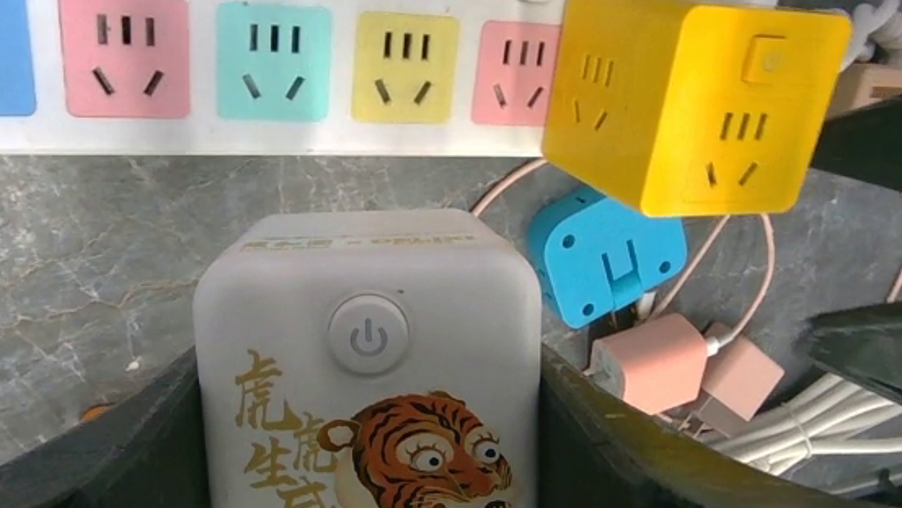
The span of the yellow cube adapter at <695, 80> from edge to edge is 81 mm.
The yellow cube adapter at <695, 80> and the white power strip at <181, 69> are 143 mm apart.
